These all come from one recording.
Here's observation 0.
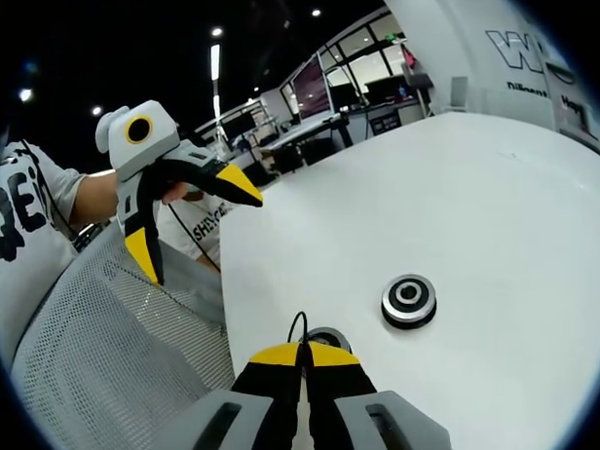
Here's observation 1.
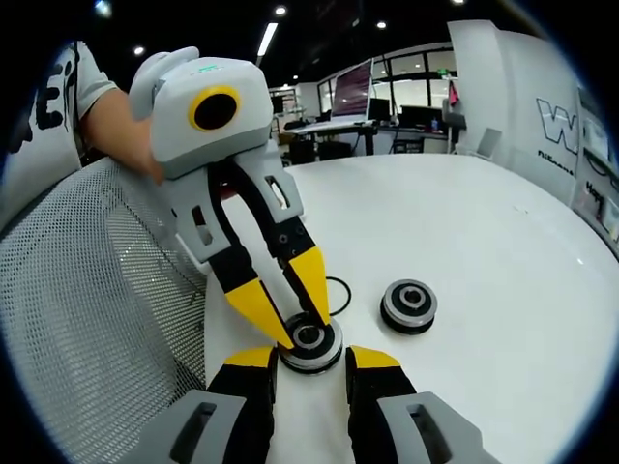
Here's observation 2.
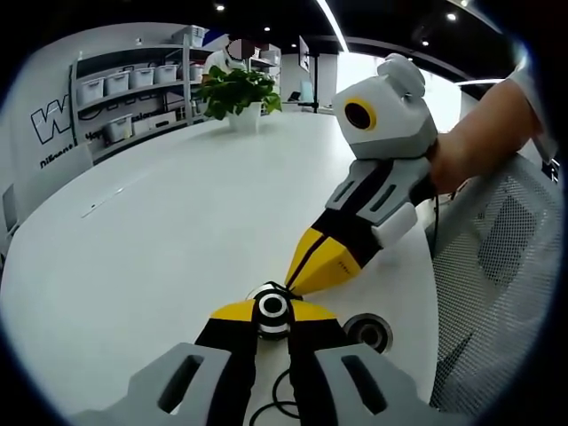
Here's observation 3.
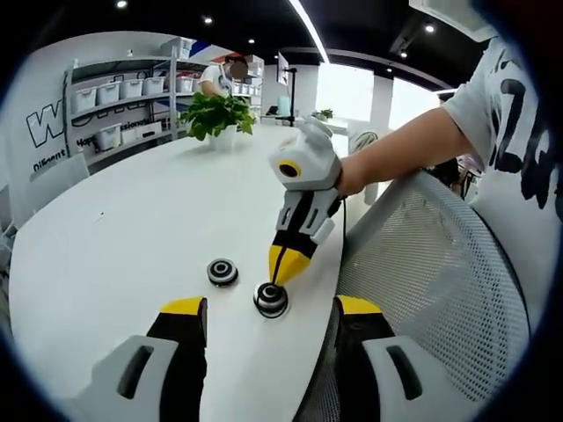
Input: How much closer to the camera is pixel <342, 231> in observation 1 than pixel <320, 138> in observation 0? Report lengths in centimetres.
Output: 197 cm
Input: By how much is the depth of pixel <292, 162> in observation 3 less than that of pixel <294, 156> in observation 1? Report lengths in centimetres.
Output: 305 cm
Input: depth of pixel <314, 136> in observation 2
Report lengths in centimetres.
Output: 66 cm
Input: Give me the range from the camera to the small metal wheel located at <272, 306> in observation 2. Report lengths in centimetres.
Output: 12 cm
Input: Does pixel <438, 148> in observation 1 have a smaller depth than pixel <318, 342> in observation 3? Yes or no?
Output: no
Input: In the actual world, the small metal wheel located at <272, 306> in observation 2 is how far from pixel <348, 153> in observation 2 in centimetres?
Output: 48 cm
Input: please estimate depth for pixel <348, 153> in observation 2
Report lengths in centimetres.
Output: 49 cm
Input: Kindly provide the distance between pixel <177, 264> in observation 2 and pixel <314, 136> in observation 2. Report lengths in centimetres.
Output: 64 cm
